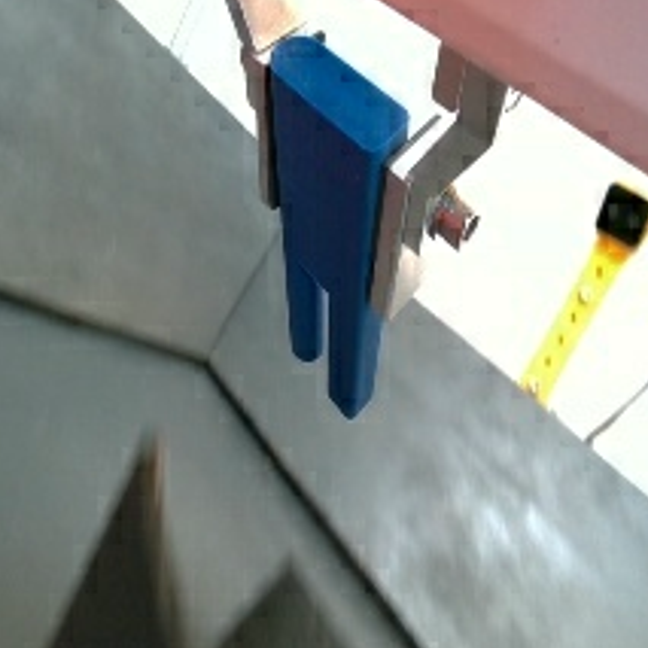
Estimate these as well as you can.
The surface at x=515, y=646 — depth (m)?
Maybe 0.290 m.

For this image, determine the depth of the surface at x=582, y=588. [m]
Roughly 0.313 m from the viewpoint.

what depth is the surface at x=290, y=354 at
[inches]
The camera is 16.7 in from the surface at x=290, y=354.

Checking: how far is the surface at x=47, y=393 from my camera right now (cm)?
The surface at x=47, y=393 sits about 24.4 cm away.

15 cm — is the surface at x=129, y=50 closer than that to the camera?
No.

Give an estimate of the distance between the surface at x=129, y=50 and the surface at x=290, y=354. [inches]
That's roughly 9.1 in.

